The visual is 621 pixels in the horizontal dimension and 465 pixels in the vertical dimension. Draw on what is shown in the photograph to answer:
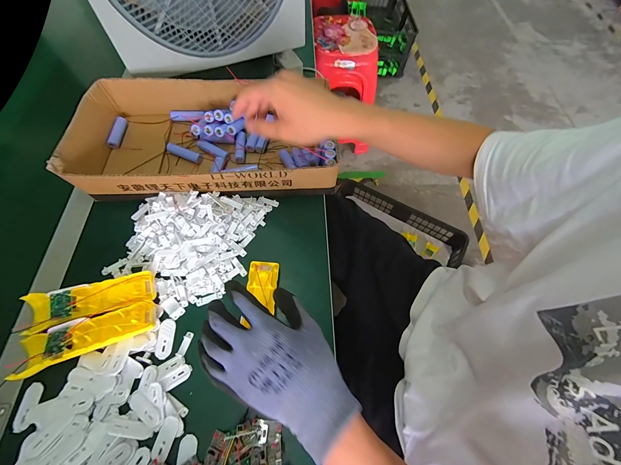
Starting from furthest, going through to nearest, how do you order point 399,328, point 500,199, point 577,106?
point 577,106 → point 399,328 → point 500,199

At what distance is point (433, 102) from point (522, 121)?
0.502 meters

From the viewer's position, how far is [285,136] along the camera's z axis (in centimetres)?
34.0

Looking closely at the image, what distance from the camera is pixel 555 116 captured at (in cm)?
157.6

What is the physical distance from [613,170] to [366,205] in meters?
1.085

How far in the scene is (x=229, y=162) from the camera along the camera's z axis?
1.629ft

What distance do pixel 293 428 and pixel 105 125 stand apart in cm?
55.3

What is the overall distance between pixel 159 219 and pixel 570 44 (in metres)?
2.804

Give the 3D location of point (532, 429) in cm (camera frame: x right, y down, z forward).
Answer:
(20.7, 18.4, 25.0)

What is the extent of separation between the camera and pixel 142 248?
0.411 metres

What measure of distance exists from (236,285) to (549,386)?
0.981 ft

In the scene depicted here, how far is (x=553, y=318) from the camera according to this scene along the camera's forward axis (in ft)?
0.829

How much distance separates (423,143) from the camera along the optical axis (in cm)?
36.8

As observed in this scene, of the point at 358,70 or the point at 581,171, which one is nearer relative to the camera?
the point at 581,171

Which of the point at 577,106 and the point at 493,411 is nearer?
the point at 493,411

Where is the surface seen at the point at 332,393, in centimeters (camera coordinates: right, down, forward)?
(1.9, 13.9, 23.1)

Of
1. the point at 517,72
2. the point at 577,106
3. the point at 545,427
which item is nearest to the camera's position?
the point at 545,427

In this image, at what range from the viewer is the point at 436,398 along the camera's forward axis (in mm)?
379

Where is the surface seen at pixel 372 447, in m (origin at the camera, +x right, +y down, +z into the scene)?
(0.053, 0.185, 0.230)

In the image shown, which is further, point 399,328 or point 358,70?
point 358,70

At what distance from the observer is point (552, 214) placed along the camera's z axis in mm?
273

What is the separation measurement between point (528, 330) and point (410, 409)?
206 mm

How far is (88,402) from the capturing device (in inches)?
12.45
